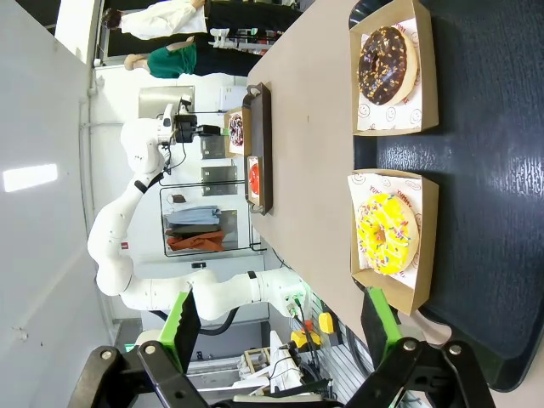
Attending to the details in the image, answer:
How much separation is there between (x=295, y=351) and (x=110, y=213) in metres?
0.81

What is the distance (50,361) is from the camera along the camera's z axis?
1993 millimetres

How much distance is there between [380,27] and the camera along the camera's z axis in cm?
30.6

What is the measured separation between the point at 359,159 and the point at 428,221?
144 millimetres

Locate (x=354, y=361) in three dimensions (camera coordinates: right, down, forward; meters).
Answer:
(0.220, 0.406, 0.742)

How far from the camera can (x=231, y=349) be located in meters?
4.59

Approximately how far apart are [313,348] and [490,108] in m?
0.94

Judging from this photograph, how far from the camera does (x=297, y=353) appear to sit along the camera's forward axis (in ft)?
3.52

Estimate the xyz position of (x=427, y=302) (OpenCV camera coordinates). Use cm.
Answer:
(16.9, 10.0, 29.9)

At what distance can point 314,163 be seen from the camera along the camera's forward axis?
59.0 cm

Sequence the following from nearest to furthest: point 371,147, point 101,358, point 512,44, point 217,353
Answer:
1. point 101,358
2. point 512,44
3. point 371,147
4. point 217,353

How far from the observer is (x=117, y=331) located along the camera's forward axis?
4130mm

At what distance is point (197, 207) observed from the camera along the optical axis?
443.5 centimetres

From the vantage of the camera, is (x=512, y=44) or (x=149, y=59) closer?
(x=512, y=44)

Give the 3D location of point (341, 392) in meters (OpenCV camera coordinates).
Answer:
(0.209, 0.555, 0.815)

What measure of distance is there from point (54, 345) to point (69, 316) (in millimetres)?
510

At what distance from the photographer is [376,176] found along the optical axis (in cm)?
33.6

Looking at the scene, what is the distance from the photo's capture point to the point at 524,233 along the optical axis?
0.18m

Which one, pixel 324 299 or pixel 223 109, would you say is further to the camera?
pixel 223 109

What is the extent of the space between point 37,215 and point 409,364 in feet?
10.21

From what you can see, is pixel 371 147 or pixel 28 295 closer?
pixel 371 147

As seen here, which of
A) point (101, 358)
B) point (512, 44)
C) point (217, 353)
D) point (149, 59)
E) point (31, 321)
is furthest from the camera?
point (217, 353)

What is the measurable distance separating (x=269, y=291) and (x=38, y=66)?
116.00 inches
